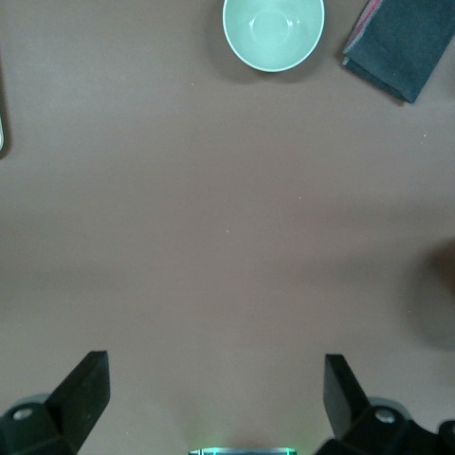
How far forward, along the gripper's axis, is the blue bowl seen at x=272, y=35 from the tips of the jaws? Looks like 349 mm.
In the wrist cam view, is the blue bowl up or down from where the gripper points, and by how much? That's 275 mm up, gripper frame.
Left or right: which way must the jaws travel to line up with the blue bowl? Confirmed: right.
